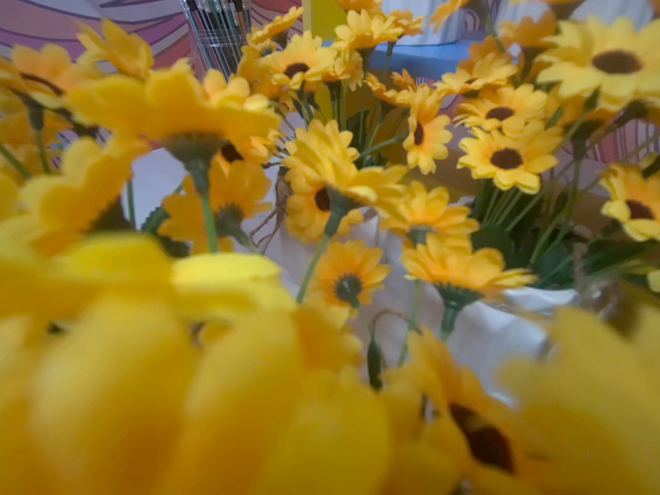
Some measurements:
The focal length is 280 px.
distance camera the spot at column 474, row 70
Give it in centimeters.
Somewhere near 14.4 centimeters.
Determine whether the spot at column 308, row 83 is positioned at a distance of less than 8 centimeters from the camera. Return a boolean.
false
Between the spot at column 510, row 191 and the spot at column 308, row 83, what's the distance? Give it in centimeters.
They're about 12.2 centimeters apart.
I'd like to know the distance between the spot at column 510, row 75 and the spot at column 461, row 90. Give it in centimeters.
Estimated: 2.3 centimeters.
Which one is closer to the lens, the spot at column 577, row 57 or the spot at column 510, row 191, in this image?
The spot at column 577, row 57 is closer.
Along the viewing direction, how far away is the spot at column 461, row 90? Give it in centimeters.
13.9 centimeters from the camera.
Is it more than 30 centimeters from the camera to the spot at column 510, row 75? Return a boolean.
false
